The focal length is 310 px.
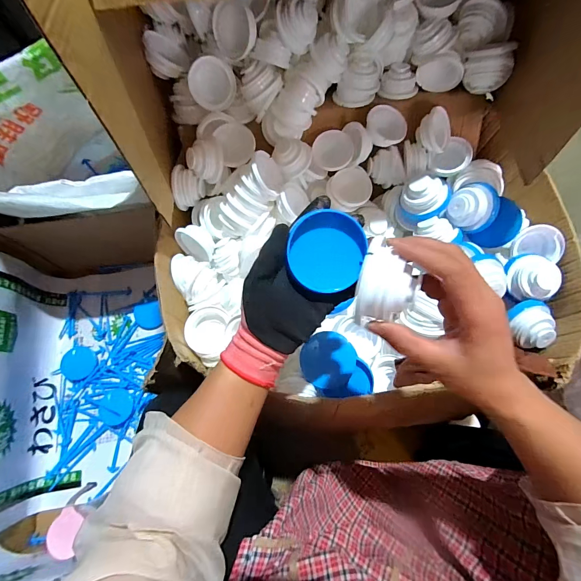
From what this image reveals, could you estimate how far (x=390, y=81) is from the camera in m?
0.555

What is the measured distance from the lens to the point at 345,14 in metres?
0.469

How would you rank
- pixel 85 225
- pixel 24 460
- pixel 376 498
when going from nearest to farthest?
1. pixel 376 498
2. pixel 24 460
3. pixel 85 225

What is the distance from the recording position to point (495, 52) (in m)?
0.483

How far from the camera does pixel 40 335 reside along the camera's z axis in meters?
0.751

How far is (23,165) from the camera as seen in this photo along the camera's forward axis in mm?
738

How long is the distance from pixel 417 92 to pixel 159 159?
466mm

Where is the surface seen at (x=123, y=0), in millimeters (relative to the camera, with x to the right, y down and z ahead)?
(-180, -312, 335)

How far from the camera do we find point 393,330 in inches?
9.53

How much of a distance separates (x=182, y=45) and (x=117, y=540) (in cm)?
69.3

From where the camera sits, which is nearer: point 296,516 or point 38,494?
point 296,516

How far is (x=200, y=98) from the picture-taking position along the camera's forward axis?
503mm

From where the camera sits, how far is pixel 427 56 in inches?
20.39

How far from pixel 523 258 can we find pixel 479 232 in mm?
76

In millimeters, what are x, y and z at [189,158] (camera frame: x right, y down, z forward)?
(-162, -212, 500)

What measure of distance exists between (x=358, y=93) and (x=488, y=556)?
2.224 feet

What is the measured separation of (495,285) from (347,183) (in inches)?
11.33

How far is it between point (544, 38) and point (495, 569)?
652 millimetres

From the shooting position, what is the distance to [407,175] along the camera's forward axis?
0.555 m

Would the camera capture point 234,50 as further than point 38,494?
No

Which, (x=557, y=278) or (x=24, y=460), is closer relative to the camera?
(x=557, y=278)

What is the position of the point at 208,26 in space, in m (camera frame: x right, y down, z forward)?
(-0.130, -0.421, 0.496)

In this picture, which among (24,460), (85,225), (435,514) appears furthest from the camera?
(85,225)
